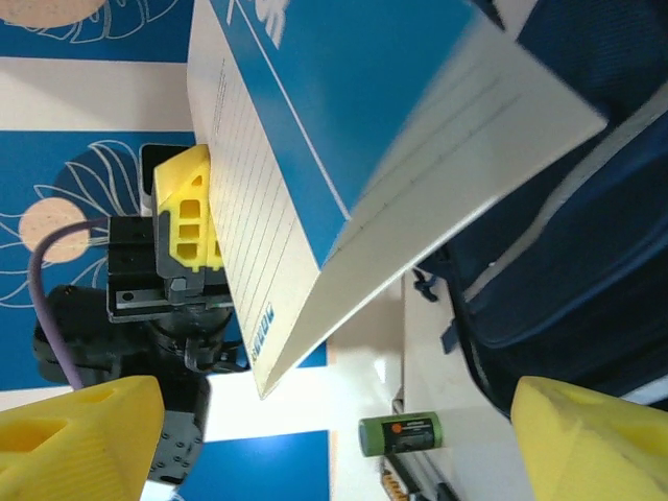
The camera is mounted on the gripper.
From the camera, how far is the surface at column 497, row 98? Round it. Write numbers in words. Three inches
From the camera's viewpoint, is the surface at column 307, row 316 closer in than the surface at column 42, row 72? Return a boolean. True
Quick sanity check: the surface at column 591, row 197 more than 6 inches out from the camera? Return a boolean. True
